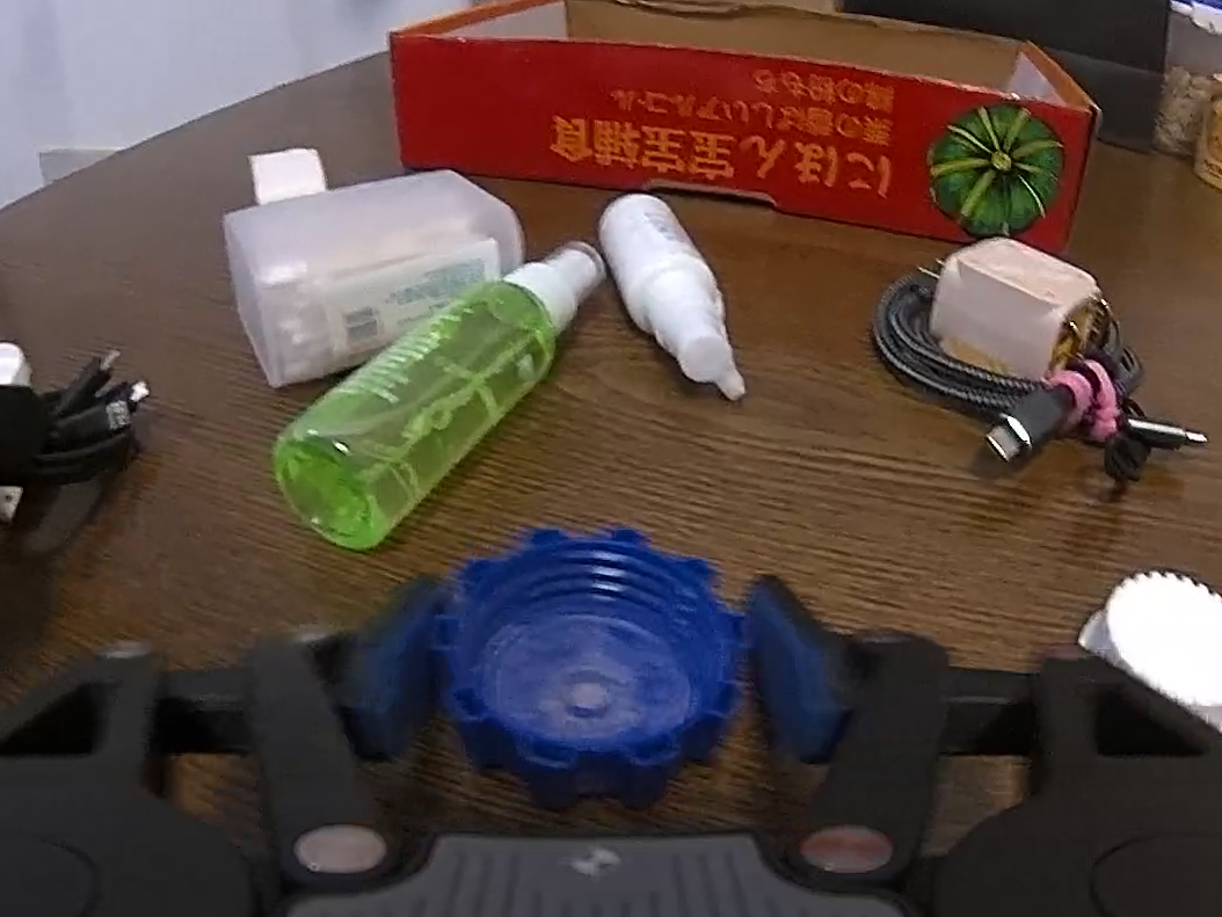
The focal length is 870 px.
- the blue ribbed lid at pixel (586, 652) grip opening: 1.7 inches
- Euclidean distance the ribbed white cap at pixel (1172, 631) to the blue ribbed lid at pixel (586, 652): 4.6 inches
